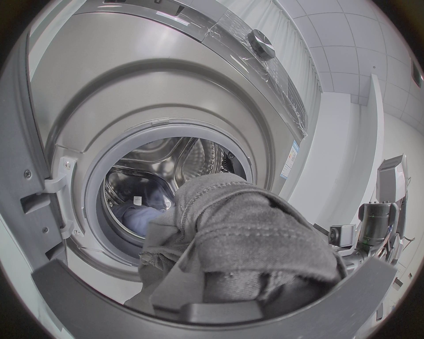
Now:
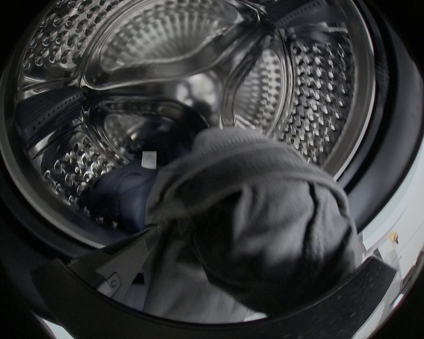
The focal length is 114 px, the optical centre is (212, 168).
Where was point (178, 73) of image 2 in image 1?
[152, 158]
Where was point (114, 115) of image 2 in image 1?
[116, 173]
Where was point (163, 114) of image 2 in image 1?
[143, 176]
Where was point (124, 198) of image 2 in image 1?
[129, 218]
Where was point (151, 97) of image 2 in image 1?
[138, 168]
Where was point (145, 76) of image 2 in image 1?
[136, 158]
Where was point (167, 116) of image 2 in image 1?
[145, 177]
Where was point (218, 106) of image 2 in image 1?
[172, 173]
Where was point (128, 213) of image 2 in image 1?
[131, 225]
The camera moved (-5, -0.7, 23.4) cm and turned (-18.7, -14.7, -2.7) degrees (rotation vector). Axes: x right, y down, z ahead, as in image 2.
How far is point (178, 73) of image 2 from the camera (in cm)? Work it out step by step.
Match in image 1: (152, 158)
Lens distortion: too large to triangulate
Estimated depth: about 16.1 cm
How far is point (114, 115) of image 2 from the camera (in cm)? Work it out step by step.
Match in image 1: (116, 173)
Lens distortion: too large to triangulate
Estimated depth: about 18.5 cm
